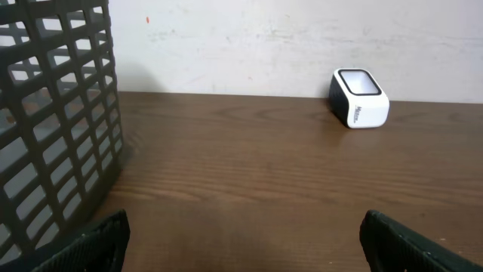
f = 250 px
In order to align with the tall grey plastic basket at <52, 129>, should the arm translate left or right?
Left
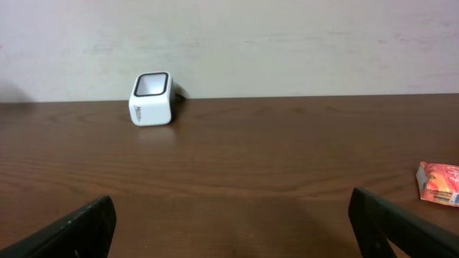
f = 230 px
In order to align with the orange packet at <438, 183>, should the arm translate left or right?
Right
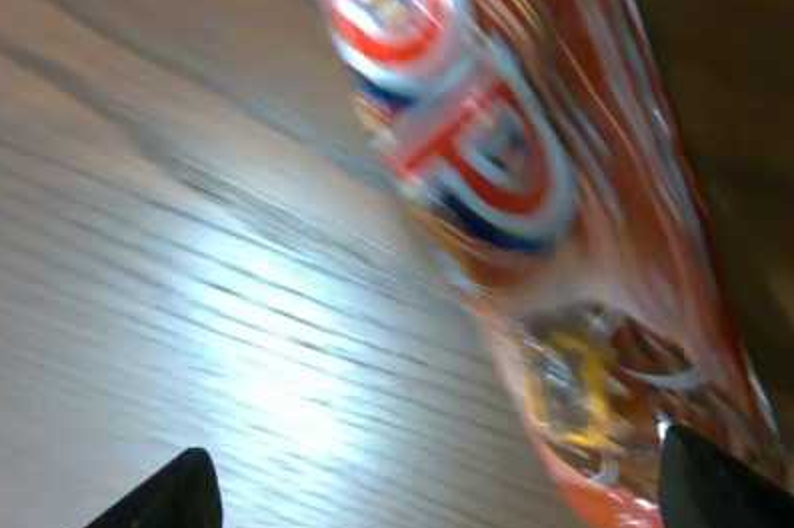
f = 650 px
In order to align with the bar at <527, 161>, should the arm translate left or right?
Right
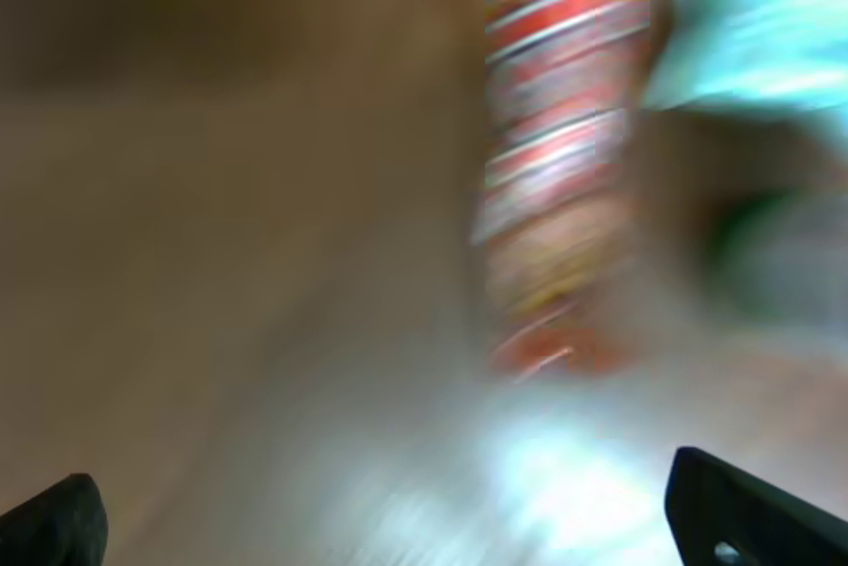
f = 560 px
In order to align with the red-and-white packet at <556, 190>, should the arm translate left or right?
Right
